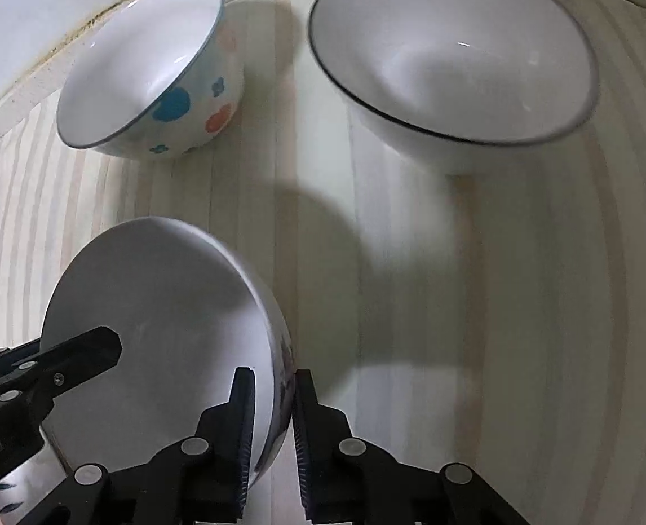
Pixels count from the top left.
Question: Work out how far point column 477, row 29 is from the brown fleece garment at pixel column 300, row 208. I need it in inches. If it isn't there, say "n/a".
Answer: n/a

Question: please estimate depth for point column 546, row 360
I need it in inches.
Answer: around 5.1in

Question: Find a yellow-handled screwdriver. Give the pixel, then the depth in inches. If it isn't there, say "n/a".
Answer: n/a

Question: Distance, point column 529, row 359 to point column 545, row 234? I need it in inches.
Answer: around 2.2in

